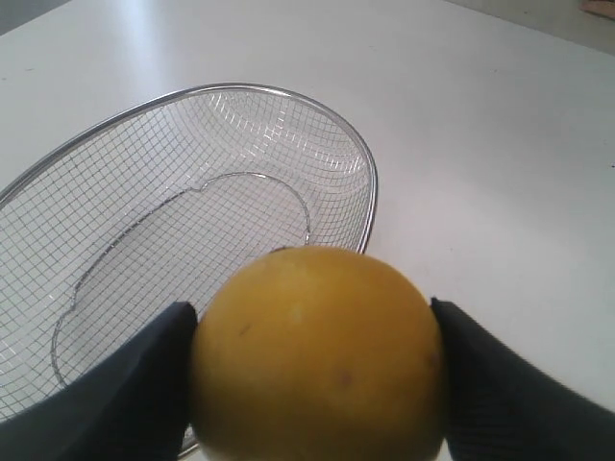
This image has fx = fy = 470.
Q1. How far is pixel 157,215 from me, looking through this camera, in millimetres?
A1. approximately 375 mm

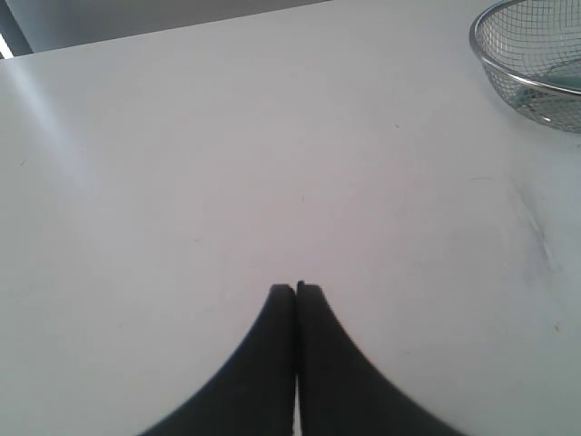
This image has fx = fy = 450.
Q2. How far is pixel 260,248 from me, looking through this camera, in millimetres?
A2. approximately 310 mm

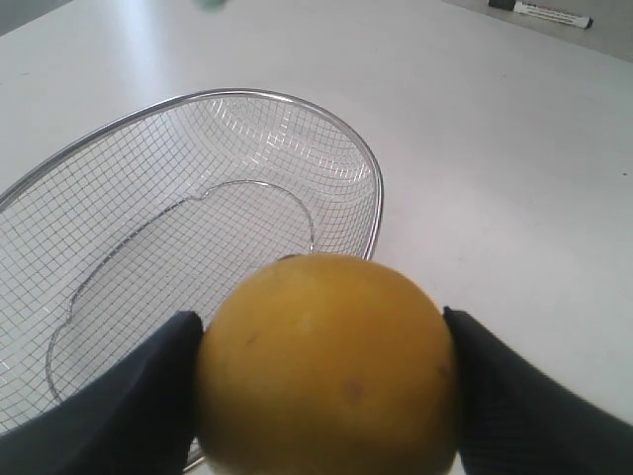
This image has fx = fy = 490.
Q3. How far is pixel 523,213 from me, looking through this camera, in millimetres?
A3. approximately 413 mm

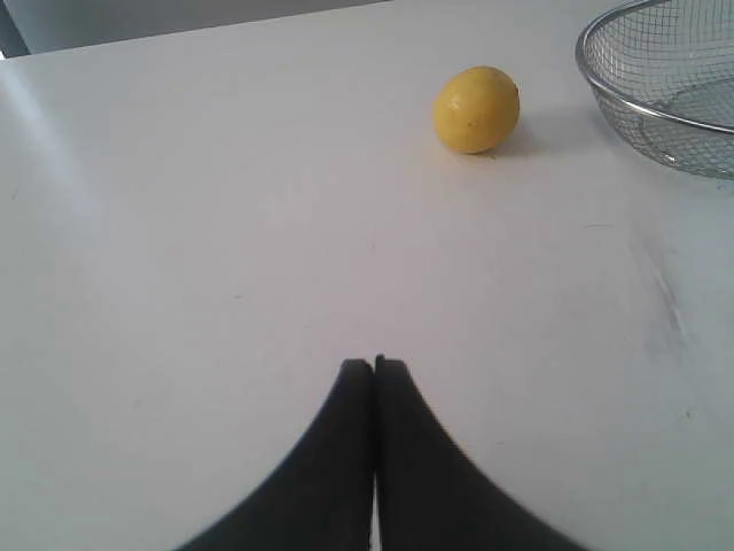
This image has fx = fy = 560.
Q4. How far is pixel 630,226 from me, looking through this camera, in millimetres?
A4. approximately 338 mm

